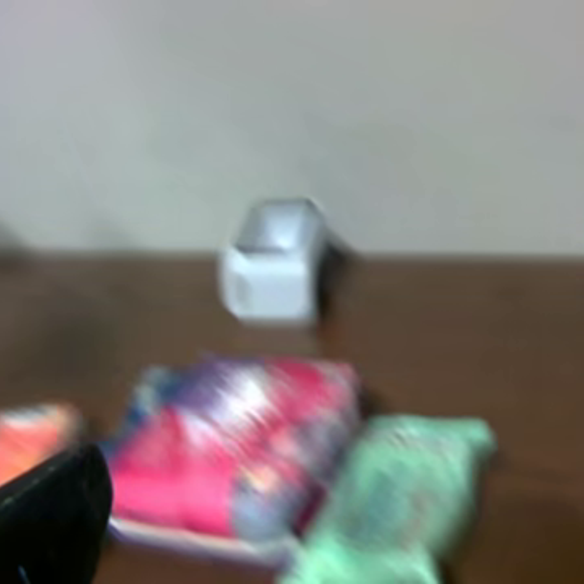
Measured along the approach axis, the fingertips are short of the green packet at pixel column 388, row 526 by 117 millimeters.
To point right at the green packet at pixel column 388, row 526, I need to shift 12 millimeters right and 145 millimeters down.
